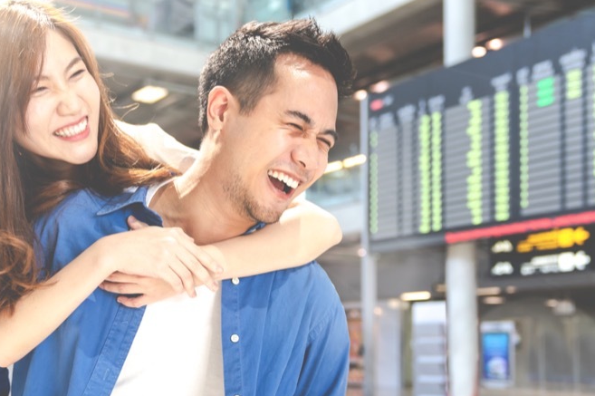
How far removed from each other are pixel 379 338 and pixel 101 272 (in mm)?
9763

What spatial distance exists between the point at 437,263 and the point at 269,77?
852 centimetres

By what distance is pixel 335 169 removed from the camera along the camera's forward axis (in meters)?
9.38

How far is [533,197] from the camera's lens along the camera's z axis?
8269 mm

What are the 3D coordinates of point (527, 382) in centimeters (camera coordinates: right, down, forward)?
(325, 261, 1257)

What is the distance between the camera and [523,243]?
891 cm

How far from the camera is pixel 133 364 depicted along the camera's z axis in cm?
141

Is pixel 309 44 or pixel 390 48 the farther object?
pixel 390 48

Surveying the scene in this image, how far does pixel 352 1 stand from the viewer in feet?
34.8

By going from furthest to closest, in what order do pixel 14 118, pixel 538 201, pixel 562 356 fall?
pixel 562 356
pixel 538 201
pixel 14 118

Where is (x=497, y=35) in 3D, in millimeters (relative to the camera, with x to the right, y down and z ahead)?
(2269, -1837, 10040)

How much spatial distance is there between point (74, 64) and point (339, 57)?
0.42 meters

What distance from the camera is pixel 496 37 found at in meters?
9.98

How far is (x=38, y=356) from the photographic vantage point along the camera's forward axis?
1.38 metres

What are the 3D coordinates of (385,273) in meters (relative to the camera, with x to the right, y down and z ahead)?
(1.02, 0.87, 10.34)

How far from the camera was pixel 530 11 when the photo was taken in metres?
9.74

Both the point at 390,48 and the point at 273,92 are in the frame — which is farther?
the point at 390,48

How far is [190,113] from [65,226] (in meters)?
3.97

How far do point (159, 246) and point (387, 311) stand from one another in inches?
374

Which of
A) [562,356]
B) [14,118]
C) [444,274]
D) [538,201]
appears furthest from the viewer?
[562,356]

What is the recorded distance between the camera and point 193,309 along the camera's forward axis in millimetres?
1452

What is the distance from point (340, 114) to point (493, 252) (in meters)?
7.86

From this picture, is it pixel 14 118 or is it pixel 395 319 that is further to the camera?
pixel 395 319
